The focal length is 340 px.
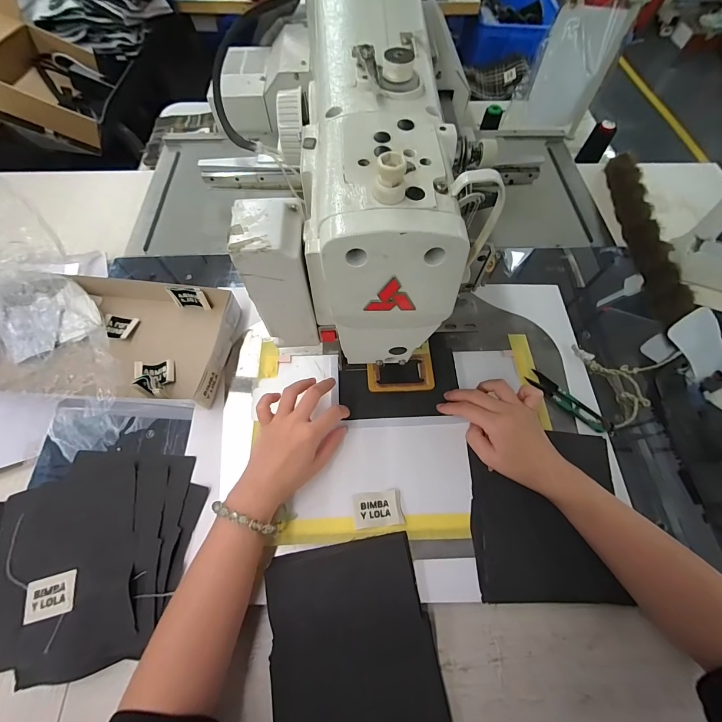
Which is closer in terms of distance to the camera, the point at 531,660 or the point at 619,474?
the point at 531,660

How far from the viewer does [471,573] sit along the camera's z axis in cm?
34.1

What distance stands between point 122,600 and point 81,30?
1667 mm

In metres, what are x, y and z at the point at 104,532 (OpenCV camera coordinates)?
(-0.268, 0.179, 0.351)

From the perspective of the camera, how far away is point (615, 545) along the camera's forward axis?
0.322 metres

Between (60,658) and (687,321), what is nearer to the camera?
(60,658)

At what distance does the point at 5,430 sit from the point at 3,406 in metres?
0.030

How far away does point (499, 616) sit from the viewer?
341 mm

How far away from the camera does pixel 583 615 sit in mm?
339

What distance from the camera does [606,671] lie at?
0.325 meters

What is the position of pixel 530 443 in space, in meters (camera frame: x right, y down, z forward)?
(0.179, 0.087, 0.354)

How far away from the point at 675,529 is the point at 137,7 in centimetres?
187.0

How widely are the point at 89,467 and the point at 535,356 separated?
1.862 ft

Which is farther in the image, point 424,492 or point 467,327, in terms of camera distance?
point 467,327

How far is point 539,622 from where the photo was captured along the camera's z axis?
1.112 feet

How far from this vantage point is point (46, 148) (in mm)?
981

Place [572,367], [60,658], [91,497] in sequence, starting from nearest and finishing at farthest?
[60,658] → [91,497] → [572,367]

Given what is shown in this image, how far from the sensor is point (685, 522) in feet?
1.210

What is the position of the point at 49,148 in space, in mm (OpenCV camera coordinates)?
(-911, -622, 979)

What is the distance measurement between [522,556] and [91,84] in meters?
1.629

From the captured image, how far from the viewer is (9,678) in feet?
1.043

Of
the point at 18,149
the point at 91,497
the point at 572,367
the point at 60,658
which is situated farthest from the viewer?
the point at 18,149

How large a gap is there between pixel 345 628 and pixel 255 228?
367mm
